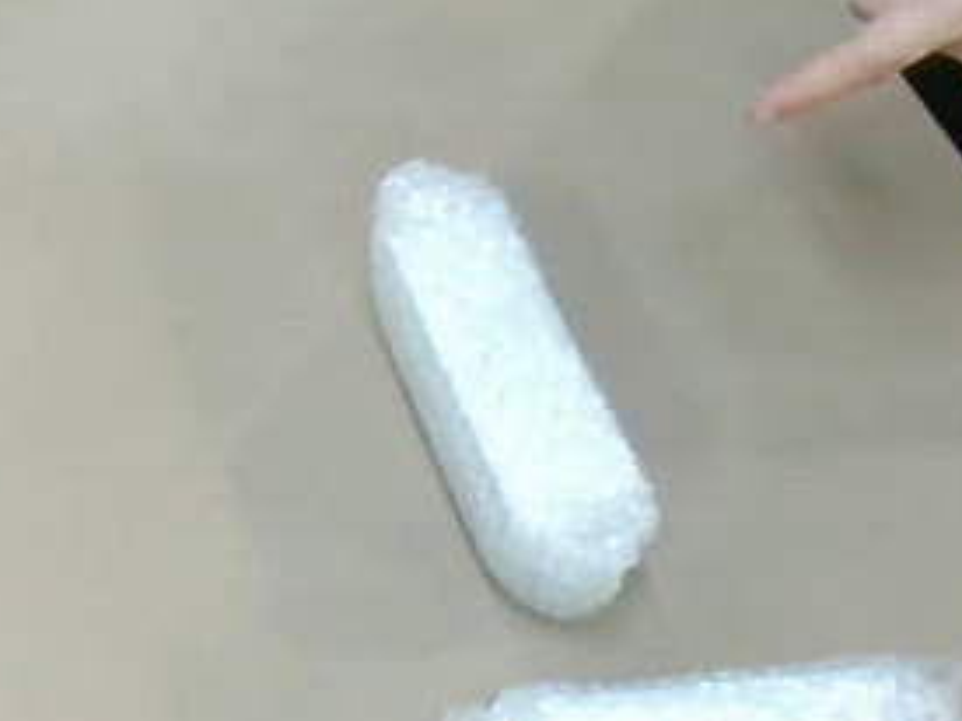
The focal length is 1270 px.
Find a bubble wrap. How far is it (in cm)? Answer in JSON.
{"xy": [533, 449], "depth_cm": 43.3}
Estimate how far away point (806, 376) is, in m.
0.546
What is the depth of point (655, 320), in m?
0.548
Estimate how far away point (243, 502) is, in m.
0.494
